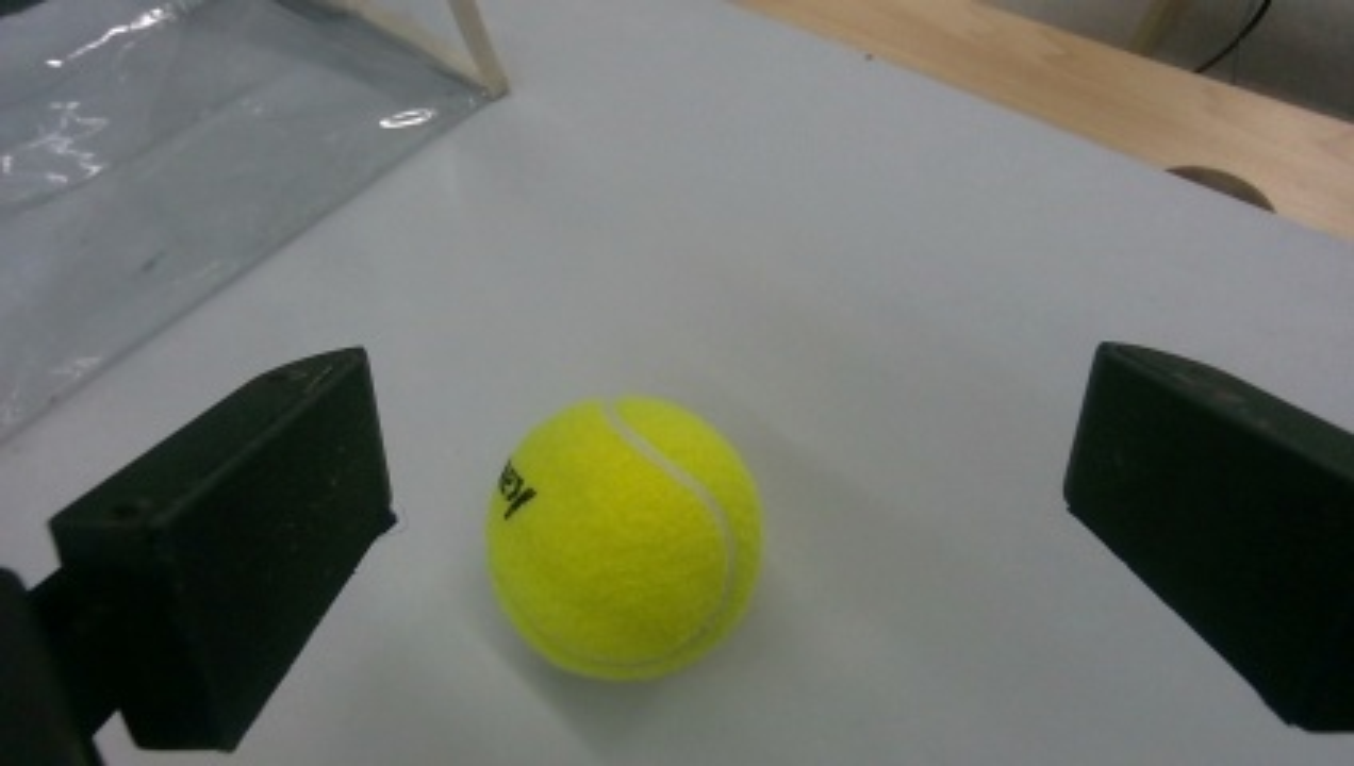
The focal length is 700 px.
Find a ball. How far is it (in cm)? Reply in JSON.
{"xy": [624, 537], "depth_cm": 14.1}
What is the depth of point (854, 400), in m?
0.23
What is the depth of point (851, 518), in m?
0.20
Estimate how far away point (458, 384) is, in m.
0.24
